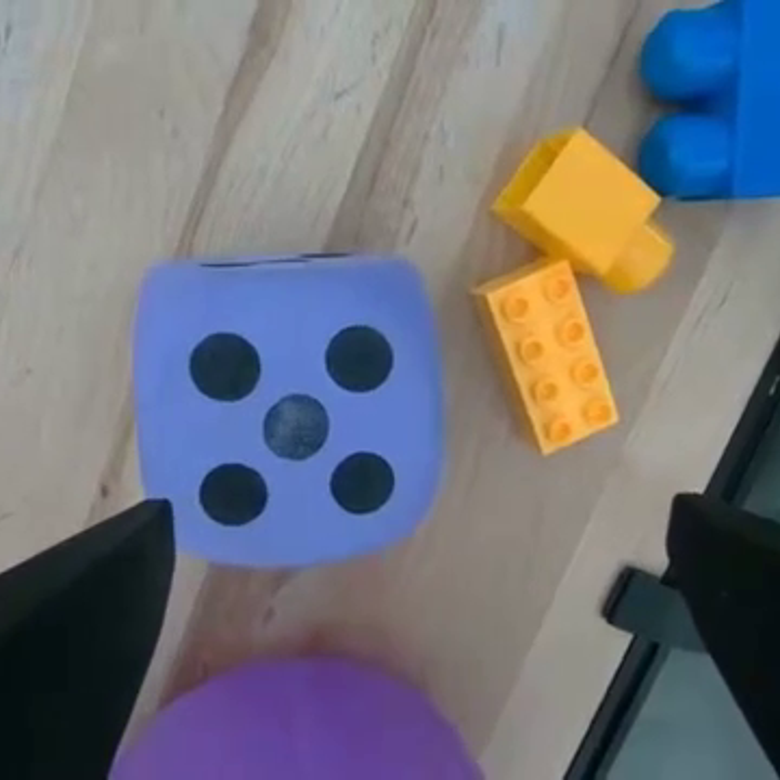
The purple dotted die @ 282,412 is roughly 0.08 m across.
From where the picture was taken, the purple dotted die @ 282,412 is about 0.17 m away.
